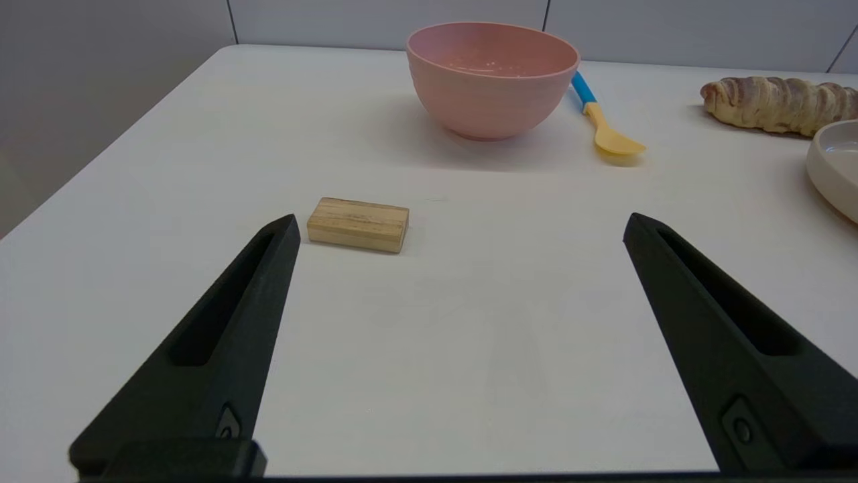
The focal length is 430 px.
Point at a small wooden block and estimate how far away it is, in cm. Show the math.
Location: (358, 224)
Edges: (309, 217), (406, 232)
Size in the image = √((406 - 309)² + (232 - 217)²) = 98 px
Physical size ≈ 6.3 cm
Distance = focal length × physical size / size in the image = 430 × 6.3 / 98 = 27.6 cm
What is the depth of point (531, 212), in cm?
31.7
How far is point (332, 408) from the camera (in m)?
0.20
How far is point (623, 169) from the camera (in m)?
0.37
